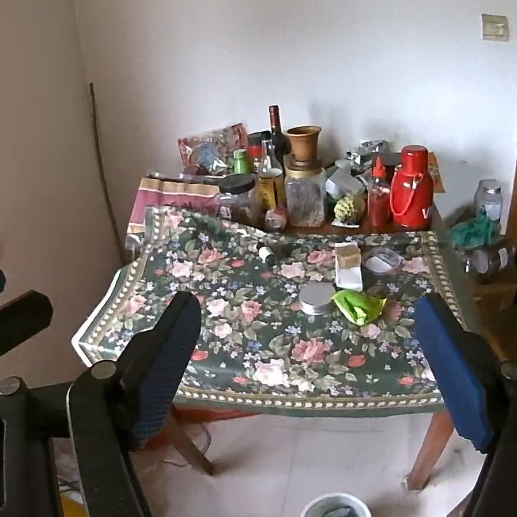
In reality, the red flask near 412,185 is 9.9 centimetres wide.
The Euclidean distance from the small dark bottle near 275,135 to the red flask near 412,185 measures 39.0 centimetres.
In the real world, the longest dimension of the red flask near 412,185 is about 19.6 centimetres.
